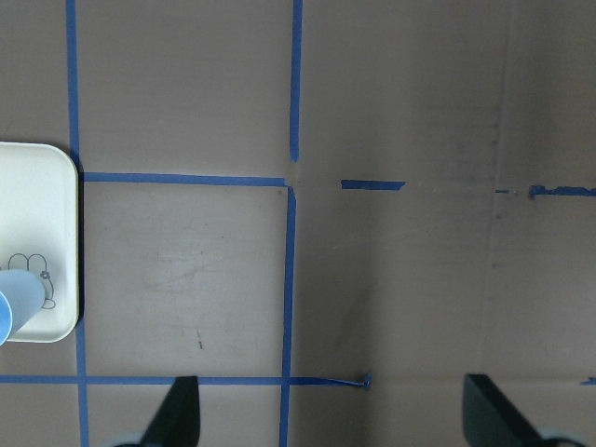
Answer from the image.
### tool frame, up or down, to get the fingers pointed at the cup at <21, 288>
down

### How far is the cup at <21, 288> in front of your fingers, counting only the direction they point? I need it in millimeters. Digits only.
278

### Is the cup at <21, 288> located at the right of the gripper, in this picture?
no

